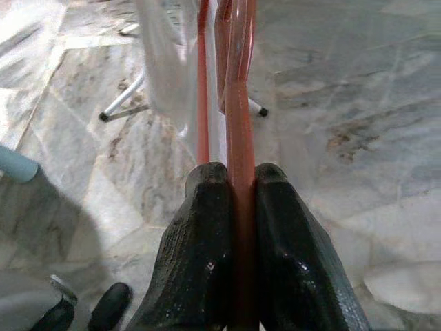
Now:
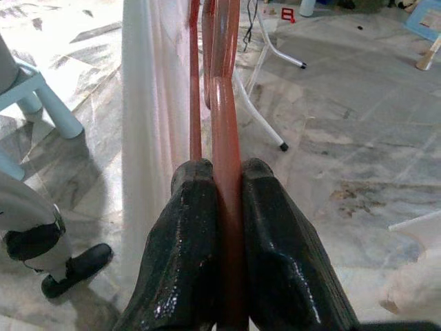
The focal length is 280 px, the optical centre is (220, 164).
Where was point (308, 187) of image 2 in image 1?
[302, 145]
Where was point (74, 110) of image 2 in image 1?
[18, 147]
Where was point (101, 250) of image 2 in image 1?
[117, 291]
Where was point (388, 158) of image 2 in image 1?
[366, 90]
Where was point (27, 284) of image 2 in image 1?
out of view
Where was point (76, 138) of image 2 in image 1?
[35, 179]
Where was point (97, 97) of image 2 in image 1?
[39, 124]
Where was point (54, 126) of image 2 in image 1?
[2, 174]
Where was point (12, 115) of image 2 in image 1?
out of view
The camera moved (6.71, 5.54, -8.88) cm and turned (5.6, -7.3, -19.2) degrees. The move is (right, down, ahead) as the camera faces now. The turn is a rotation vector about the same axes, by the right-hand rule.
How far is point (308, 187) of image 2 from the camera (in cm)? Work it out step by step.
In image 1: (302, 145)
Lens distortion: small
With the camera's turn undone = (302, 145) rotated by (-5.6, 7.3, 19.2) degrees = (339, 207)
Disparity in x = 339 - 308 = 31 px
Pixels from centre = 339 - 220 = 119 px
Depth = (focal length * move right - pixels from centre * move ahead) / disparity = (280 * 6.71 - 119 * (-8.88)) / 31 = (1878.8 - (-1056.72)) / 31 = 2935.52 / 31 = 94.7 cm
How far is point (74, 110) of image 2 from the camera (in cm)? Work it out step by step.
In image 1: (18, 147)
Lens distortion: small
With the camera's turn undone = (18, 147) rotated by (-5.6, 7.3, 19.2) degrees = (80, 120)
Disparity in y = 120 - 110 = 10 px
Pixels from centre = 120 - 164 = -44 px
Depth = (focal length * move down - pixels from centre * move ahead) / disparity = (280 * 5.54 - (-44) * (-8.88)) / 10 = (1551.2 - 390.72) / 10 = 1160.48 / 10 = 116.0 cm
